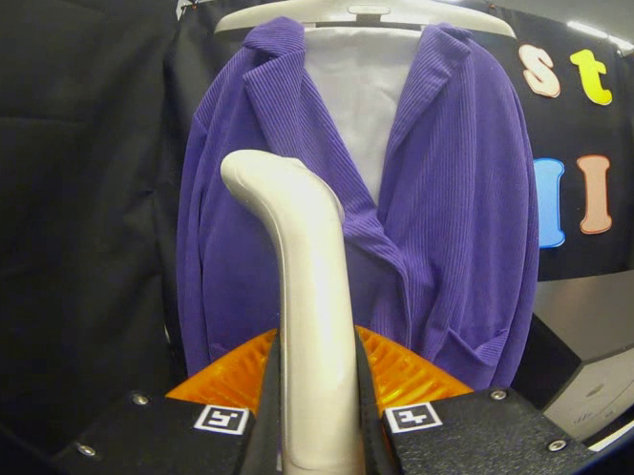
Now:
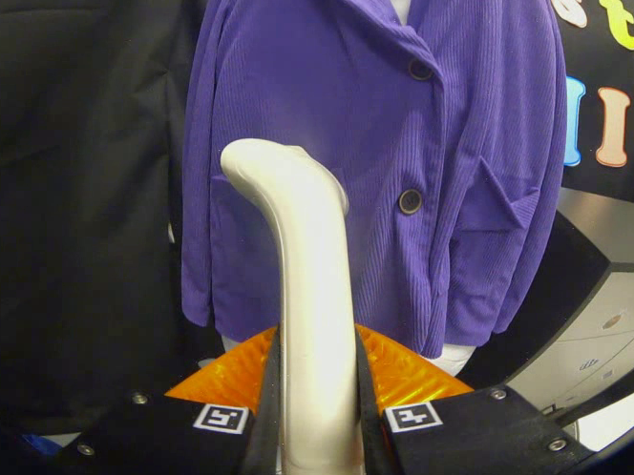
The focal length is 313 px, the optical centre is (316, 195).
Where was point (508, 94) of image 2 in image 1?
[478, 252]
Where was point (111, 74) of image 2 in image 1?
[99, 191]
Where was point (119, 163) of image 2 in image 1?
[114, 279]
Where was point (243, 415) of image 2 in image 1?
on the gripper
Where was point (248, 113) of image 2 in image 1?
[234, 293]
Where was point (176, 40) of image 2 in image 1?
[160, 154]
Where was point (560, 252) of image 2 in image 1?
[540, 353]
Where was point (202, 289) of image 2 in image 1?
hidden
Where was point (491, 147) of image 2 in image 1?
[459, 307]
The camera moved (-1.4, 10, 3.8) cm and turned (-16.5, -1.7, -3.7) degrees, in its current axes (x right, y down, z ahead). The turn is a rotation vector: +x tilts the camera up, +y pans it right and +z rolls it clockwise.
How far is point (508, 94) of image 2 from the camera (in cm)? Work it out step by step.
In image 1: (478, 252)
Lens distortion: too large to triangulate
Estimated depth ≈ 23.4 cm
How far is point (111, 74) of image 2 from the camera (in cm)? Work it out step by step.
In image 1: (99, 191)
Lens distortion: too large to triangulate
Estimated depth ≈ 56.0 cm
